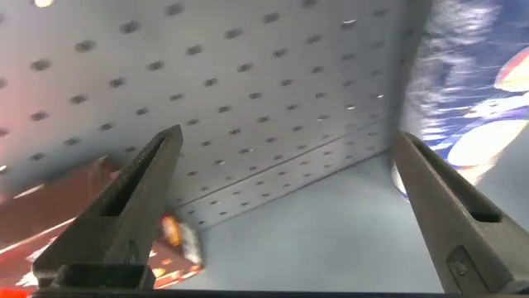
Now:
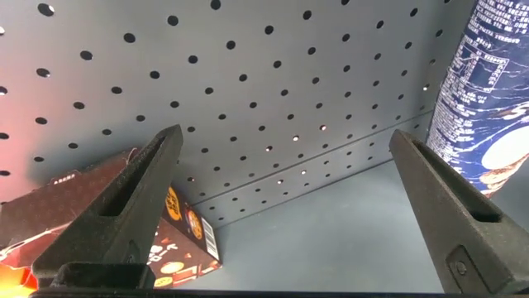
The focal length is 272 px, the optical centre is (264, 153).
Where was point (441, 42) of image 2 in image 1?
[409, 42]
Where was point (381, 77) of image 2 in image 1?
[354, 78]
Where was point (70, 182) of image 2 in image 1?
[38, 194]
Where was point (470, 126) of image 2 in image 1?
[435, 125]
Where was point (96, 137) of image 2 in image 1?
[64, 147]
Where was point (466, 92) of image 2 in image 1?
[428, 92]
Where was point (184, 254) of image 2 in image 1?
[162, 260]
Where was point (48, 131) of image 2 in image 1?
[11, 143]
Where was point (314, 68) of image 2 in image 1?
[283, 71]
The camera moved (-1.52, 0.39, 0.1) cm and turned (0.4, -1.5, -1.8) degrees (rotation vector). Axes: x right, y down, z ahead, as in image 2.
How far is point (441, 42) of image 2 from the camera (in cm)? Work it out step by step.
Same point in image 1: (409, 42)
Lens distortion: small
With the camera's turn undone = (409, 42) rotated by (-0.4, 1.5, 1.8) degrees = (421, 47)
Shift in x = 421 - 441 = -20 px
Pixels from centre = 421 - 264 = 157 px
Depth = (focal length * move right - pixels from centre * move ahead) / shift = (272 * (-1.52) - 157 * 0.1) / (-20) = (-413.44 - 15.7) / (-20) = -429.14 / (-20) = 21.5 cm
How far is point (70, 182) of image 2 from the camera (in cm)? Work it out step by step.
Same point in image 1: (38, 194)
Lens distortion: small
With the camera's turn undone = (38, 194) rotated by (-0.4, 1.5, 1.8) degrees = (48, 188)
Shift in x = 48 - 70 = -22 px
Pixels from centre = 48 - 264 = -216 px
Depth = (focal length * move right - pixels from centre * move ahead) / shift = (272 * (-1.52) - (-216) * 0.1) / (-22) = (-413.44 - (-21.6)) / (-22) = -391.84 / (-22) = 17.8 cm
